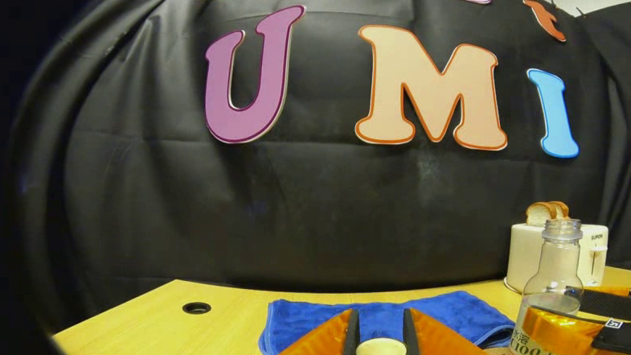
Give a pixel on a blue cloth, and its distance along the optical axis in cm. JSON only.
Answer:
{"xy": [390, 314], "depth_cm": 29.9}

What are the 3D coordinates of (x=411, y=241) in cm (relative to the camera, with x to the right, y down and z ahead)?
(18.2, 14.2, 45.7)

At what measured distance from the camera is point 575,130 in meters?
0.412

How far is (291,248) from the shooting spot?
0.487m

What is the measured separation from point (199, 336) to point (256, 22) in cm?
70.9

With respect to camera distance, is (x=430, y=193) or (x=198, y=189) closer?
(x=430, y=193)

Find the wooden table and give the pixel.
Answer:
[141,338]

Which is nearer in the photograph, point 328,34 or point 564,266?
point 564,266

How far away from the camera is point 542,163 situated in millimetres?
422

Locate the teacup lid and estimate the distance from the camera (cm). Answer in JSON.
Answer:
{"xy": [383, 352], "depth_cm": 9.0}

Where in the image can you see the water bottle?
[551,298]

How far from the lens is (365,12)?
1.607ft

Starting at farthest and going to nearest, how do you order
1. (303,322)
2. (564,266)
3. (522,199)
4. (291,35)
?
1. (522,199)
2. (291,35)
3. (303,322)
4. (564,266)

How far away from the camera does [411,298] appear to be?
1.346 feet

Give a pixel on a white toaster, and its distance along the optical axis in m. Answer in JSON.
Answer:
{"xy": [530, 249], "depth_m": 0.329}

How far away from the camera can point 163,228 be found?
0.503 m

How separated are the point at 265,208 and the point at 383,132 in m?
0.276

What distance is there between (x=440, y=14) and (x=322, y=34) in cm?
30.7

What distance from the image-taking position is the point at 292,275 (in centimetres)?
49.1

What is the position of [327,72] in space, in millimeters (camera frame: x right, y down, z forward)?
(13, -237, 478)

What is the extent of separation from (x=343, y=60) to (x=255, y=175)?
1.017 ft

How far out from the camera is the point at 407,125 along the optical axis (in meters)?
0.447
